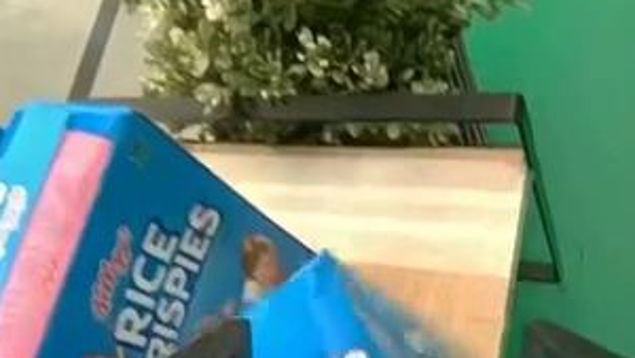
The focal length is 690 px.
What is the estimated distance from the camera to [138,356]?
169 mm

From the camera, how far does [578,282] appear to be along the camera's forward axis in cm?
36.4

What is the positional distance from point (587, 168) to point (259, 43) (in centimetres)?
21.9

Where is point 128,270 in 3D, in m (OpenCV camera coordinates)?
(-0.046, 0.022, 0.165)

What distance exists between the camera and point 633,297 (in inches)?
13.79

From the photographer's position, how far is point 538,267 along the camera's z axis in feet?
1.221

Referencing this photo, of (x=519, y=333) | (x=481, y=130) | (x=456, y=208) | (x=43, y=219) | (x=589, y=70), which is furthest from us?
(x=589, y=70)

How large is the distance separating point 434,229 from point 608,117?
0.201 m

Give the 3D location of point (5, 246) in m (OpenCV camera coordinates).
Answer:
(-0.069, 0.015, 0.152)

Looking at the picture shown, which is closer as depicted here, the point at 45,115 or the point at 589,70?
the point at 45,115

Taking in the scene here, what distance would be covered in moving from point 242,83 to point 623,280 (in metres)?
0.227

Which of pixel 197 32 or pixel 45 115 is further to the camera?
pixel 197 32

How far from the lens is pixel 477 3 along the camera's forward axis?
0.965 ft

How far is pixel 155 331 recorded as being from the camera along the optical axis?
17.3 cm

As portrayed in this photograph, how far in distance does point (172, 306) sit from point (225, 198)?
3.5 centimetres

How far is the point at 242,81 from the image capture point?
0.891 ft

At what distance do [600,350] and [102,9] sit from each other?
6.722 ft

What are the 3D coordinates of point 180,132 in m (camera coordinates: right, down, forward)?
(-0.062, -0.021, 0.316)

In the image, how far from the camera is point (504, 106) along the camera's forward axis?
22.8cm

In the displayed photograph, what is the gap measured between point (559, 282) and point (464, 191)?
148 millimetres

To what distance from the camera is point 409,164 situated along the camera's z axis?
0.265 metres

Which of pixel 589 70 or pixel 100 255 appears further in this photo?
pixel 589 70

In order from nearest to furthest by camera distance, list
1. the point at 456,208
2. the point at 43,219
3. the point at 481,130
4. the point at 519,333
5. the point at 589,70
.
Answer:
the point at 43,219 → the point at 456,208 → the point at 481,130 → the point at 519,333 → the point at 589,70
